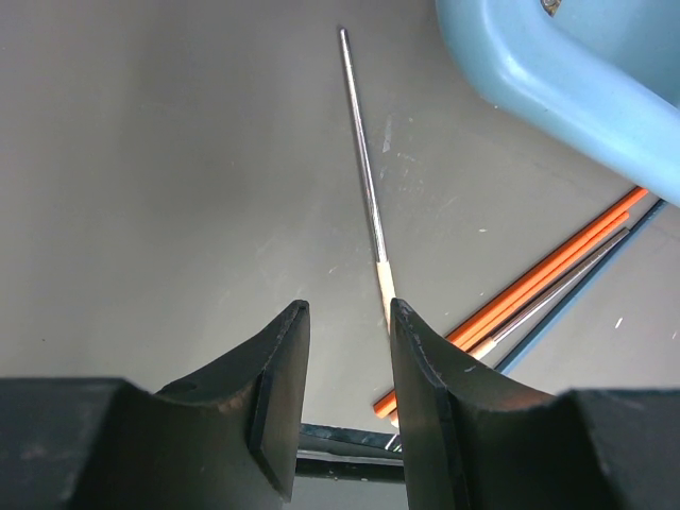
| camera depth of the spot at (240, 92) | 162 mm. |
| camera depth of the spot at (88, 451) | 31 mm. |
| camera depth of the spot at (573, 329) | 271 mm. |
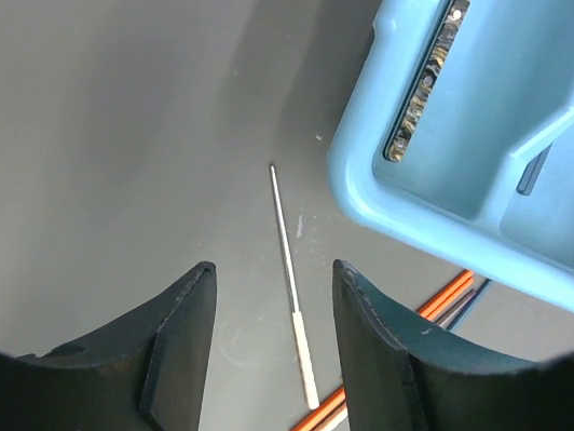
| camera depth of the spot at (327, 347) | 315 mm. |
| camera depth of the spot at (262, 44) | 254 mm. |
| camera depth of the spot at (491, 258) | 230 mm. |
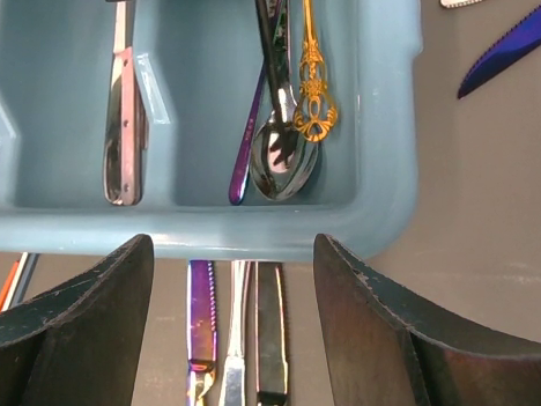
| camera depth of the spot at (36, 4) | 303 mm. |
| camera depth of the spot at (288, 111) | 272 mm. |
| camera depth of the spot at (272, 279) | 278 mm. |
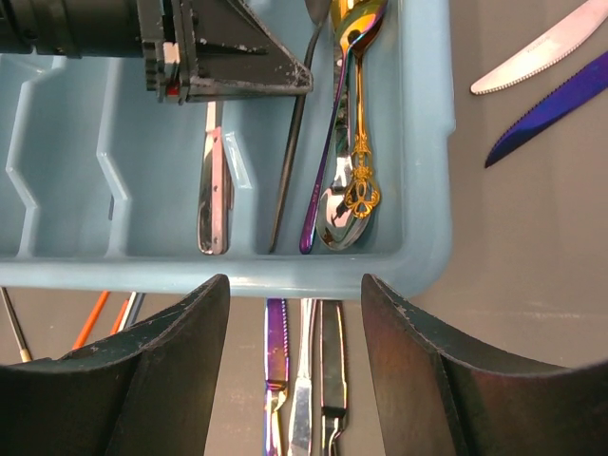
| camera depth of the spot at (377, 102) | 283 mm. |
| camera depth of the spot at (309, 118) | 308 mm. |
| camera depth of the spot at (275, 261) | 209 mm. |
